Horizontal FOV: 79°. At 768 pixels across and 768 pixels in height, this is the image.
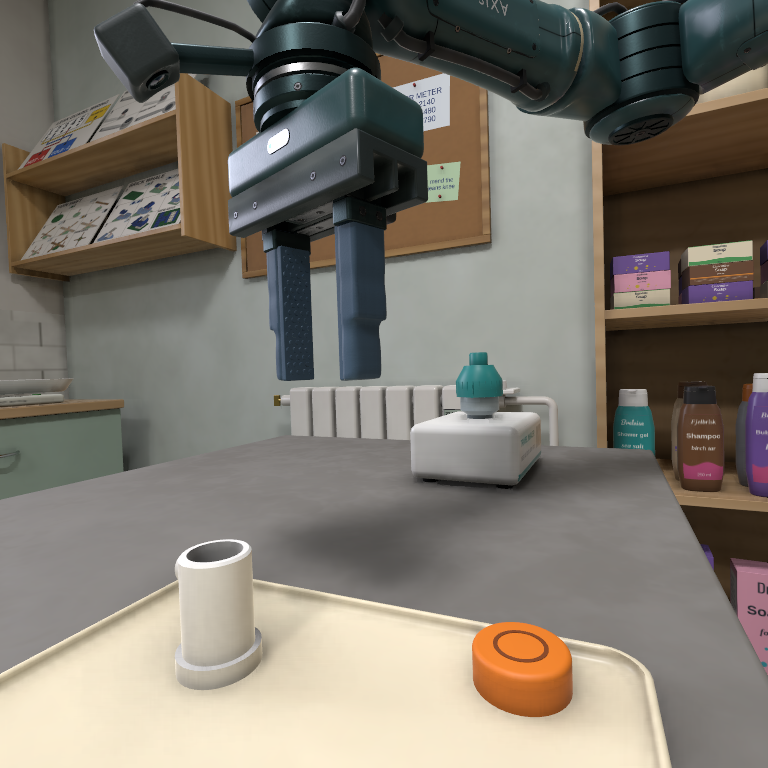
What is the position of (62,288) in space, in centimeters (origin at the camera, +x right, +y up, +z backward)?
(-140.5, 41.7, -202.7)

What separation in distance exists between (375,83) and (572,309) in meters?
1.059

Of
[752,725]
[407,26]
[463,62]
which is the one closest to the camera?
[752,725]

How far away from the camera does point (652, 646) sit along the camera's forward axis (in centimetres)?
19.0

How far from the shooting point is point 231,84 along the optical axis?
5.177 ft

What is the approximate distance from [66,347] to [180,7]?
224.6 centimetres

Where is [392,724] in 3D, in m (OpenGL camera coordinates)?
(0.003, -0.108, -0.147)

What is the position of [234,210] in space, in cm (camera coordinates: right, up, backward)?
(-8.5, 9.8, -26.3)

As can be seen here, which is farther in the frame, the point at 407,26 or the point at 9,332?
the point at 9,332

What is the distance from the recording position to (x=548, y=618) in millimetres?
213

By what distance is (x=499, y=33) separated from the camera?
0.294 m

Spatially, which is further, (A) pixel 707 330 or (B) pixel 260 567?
(A) pixel 707 330

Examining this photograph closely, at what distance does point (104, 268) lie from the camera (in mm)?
1889

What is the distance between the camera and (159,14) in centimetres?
171.0

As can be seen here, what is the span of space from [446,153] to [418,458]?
1060mm

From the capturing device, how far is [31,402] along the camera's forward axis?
57.19 inches

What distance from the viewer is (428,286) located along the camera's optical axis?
1.304 metres

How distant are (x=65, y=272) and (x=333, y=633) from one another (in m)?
2.250

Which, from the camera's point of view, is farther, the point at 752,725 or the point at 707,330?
the point at 707,330

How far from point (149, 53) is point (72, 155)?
1.877 metres

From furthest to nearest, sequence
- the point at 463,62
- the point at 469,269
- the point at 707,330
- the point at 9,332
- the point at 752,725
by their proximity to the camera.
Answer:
the point at 9,332 > the point at 469,269 > the point at 707,330 > the point at 463,62 > the point at 752,725

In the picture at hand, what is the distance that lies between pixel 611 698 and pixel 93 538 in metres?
0.342

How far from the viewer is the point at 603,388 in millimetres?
812
